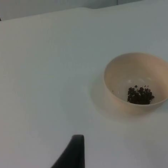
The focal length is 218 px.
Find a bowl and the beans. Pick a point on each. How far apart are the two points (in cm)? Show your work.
Bowl: at (117, 71), depth ~ 49.4 cm
Beans: at (139, 95), depth ~ 48.6 cm
Offset in the image plane ~ 7.3 cm
Depth offset = 49.4 - 48.6 = 0.8 cm
Total distance = sqrt(offset in the image plane**2 + depth offset**2) = sqrt(7.3**2 + 0.8**2) = 7.3 cm
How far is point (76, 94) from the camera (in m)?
0.500
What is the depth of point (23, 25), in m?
0.689
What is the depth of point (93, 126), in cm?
44.4
